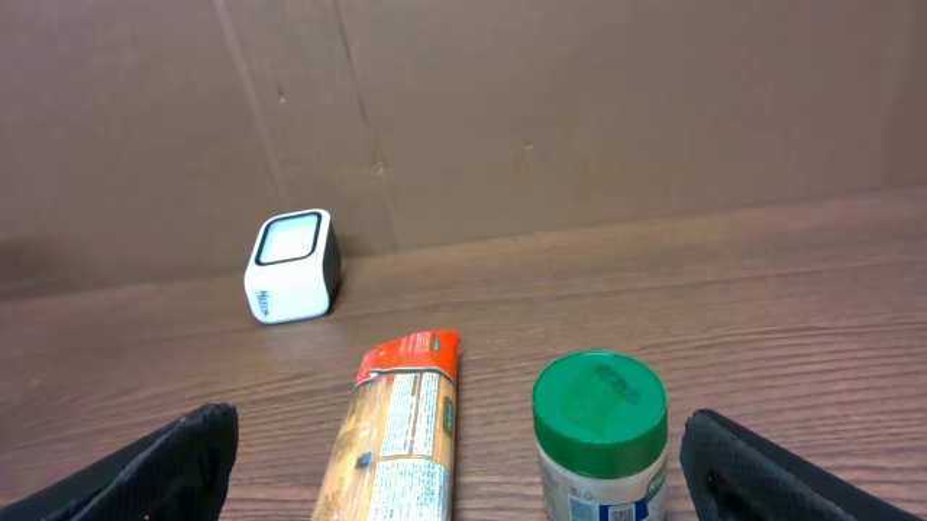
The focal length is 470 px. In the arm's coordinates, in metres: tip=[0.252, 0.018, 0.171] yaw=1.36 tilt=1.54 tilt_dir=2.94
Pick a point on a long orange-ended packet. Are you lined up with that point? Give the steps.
Long orange-ended packet: at (391, 463)
Spot straight below the gripper: below the image
Error right in the image: about -0.068 m
Error up in the image: about 0.126 m
Image right, in the arm's axes = (cos(yaw), sin(yaw)) = (cos(1.36), sin(1.36)) = (0.209, 0.978)
Image up, in the arm's axes = (-sin(yaw), cos(yaw)) = (-0.978, 0.209)
Move = error right * image right + error up * image up = -0.068 * (0.209, 0.978) + 0.126 * (-0.978, 0.209) = (-0.137, -0.040) m
Target = tip + move = (0.252, 0.018) + (-0.137, -0.040) = (0.115, -0.022) m
Length of the move = sqrt((-0.137)^2 + (-0.040)^2) = 0.143 m
Lined up (within 0.02 m)? 0.143 >= 0.02, so no
